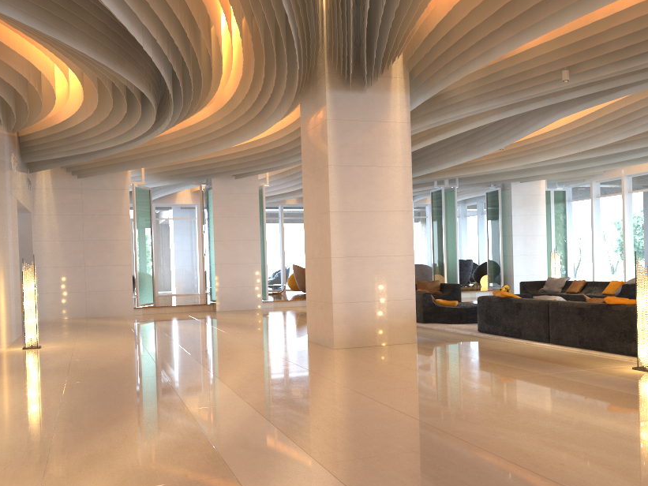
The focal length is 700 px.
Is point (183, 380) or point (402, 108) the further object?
point (402, 108)

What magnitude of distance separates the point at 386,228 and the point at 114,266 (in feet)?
34.2

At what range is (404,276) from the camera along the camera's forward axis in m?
9.85

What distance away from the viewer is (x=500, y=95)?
1043 centimetres

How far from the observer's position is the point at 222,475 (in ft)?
12.7

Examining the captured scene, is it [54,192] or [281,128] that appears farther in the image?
[54,192]

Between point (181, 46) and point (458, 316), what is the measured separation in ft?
22.3

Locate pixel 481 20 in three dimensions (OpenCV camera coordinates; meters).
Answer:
(1.72, -2.42, 7.71)

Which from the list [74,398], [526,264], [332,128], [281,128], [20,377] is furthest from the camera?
[526,264]

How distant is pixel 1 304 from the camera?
10.7 m

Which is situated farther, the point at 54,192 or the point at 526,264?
the point at 526,264

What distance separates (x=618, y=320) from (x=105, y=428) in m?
5.70

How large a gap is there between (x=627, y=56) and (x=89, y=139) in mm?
9679

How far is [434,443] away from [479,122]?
8.88m

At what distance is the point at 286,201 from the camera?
2675 cm

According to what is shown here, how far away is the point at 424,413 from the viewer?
5.24 meters

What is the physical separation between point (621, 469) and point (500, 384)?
2672mm

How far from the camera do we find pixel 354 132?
9694 mm

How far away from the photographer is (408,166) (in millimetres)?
9931

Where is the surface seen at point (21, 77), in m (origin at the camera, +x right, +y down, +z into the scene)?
(-4.41, -2.41, 10.53)

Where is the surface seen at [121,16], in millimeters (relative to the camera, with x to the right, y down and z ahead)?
(-1902, -2119, 6765)

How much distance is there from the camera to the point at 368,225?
9.71 metres

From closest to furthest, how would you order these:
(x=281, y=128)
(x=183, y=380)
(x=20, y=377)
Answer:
(x=183, y=380) → (x=20, y=377) → (x=281, y=128)
